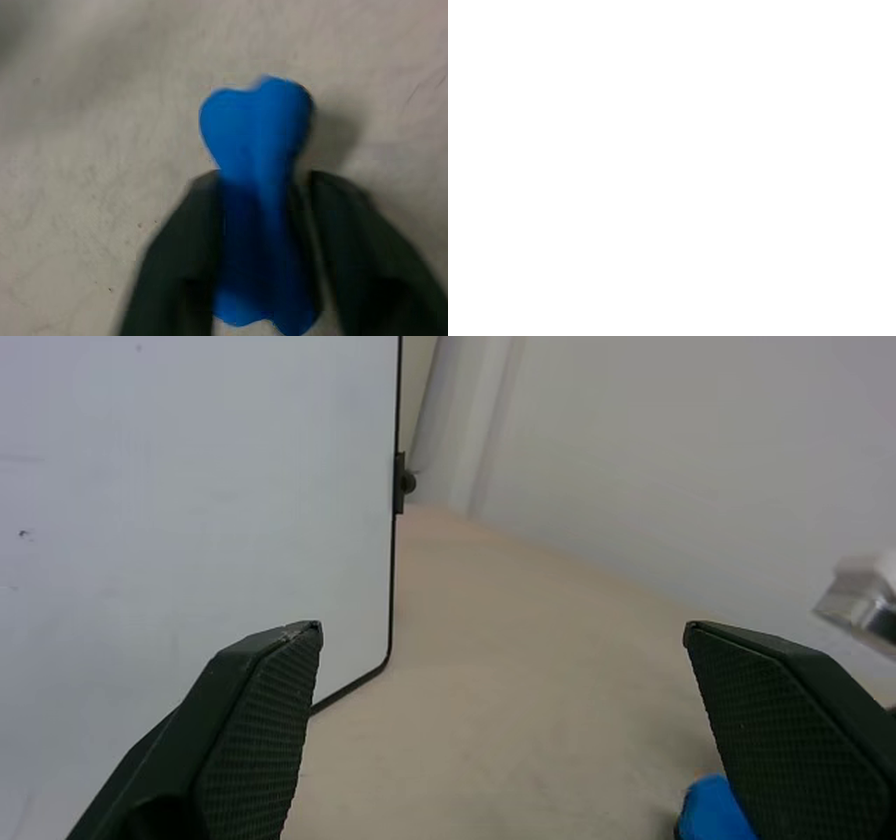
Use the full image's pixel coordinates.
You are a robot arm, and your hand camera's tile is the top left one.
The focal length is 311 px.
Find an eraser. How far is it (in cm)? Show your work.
Pixel: (260, 195)
Edges: (255, 85), (260, 319)
Apparent size = √((260 − 255)² + (319 − 85)²) = 234 px
Actual size ≈ 6.7 cm
Distance from the camera = focal length × actual size / apparent size = 311 × 6.7 / 234 = 8.9 cm
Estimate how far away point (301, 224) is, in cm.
9.4
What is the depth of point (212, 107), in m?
0.095
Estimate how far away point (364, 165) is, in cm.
10.9
